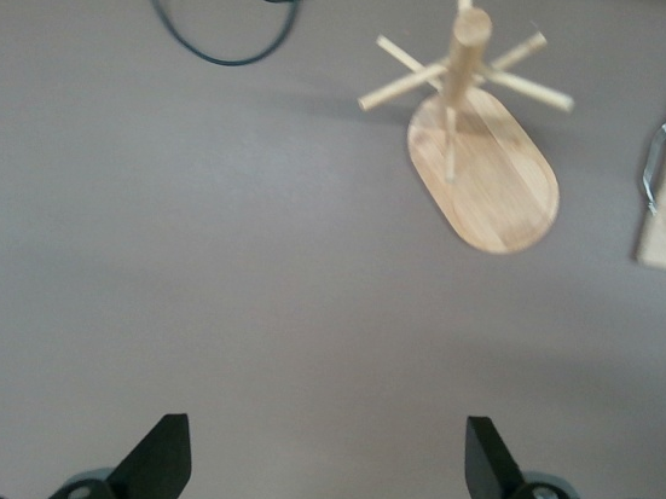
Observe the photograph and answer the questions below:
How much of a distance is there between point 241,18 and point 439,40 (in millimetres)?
260

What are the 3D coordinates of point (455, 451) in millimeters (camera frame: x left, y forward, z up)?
(-163, 607, -270)

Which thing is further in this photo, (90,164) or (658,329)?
(90,164)

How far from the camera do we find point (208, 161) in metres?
0.647

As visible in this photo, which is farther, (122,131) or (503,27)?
(122,131)

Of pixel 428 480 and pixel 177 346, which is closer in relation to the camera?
pixel 428 480

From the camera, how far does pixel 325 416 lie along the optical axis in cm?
63.6

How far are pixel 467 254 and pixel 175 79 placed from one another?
17.85 inches

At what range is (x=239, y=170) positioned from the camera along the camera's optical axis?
640mm

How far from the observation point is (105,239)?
26.73 inches

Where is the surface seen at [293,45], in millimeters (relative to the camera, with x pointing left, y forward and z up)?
(51, 619, 265)

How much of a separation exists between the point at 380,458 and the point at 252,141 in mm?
461

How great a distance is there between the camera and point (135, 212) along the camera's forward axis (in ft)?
2.194

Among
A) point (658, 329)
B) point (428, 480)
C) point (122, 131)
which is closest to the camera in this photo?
point (658, 329)

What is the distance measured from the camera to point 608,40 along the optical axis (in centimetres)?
55.0

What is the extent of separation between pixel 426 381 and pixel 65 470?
1.837 ft

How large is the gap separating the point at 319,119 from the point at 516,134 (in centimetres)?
24.9

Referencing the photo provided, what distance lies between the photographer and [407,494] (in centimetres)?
62.1

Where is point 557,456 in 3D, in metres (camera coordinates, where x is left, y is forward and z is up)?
(-0.293, 0.584, -0.270)

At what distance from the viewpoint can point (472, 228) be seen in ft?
1.907

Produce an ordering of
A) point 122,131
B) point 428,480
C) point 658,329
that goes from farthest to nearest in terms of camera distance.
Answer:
point 122,131 → point 428,480 → point 658,329

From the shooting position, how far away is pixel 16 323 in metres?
0.711

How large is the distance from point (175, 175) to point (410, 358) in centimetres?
40.3
